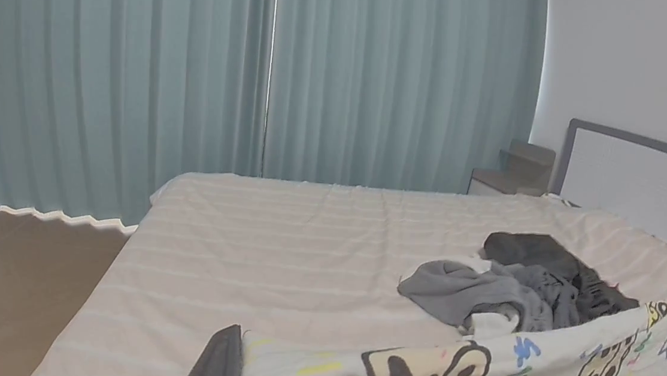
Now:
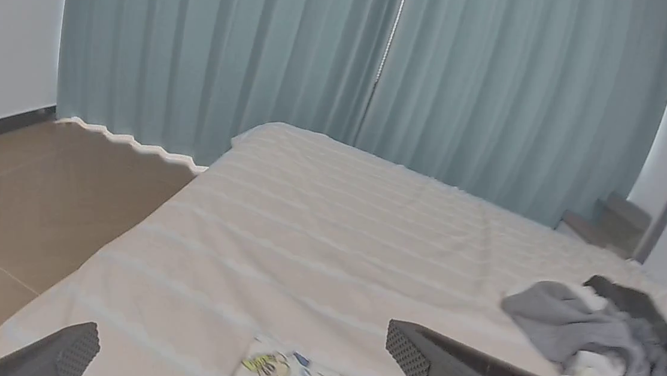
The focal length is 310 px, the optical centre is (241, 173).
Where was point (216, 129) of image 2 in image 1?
[135, 188]
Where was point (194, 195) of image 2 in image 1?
[118, 274]
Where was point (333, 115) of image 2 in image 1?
[236, 150]
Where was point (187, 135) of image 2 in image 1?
[110, 199]
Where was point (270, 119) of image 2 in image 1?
[180, 169]
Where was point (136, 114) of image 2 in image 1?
[59, 189]
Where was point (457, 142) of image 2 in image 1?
[353, 142]
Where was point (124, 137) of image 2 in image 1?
[54, 213]
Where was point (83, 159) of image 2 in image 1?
[19, 248]
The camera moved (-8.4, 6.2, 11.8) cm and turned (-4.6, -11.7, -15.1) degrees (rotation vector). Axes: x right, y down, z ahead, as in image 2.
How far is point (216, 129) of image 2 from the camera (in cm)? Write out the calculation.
Same point in image 1: (135, 188)
Lens distortion: small
With the camera's turn undone = (135, 188) rotated by (4.6, 11.7, 15.1) degrees = (204, 144)
Disparity in y = 144 - 129 = 15 px
Pixels from centre = 144 - 173 = -29 px
Depth = (focal length * move down - pixels from centre * move ahead) / disparity = (310 * 6.2 - (-29) * 11.8) / 15 = (1922 - (-342.2)) / 15 = 2264.2 / 15 = 150.9 cm
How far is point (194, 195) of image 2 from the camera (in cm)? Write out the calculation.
Same point in image 1: (118, 274)
Lens distortion: too large to triangulate
Depth by eye ~ 53.7 cm
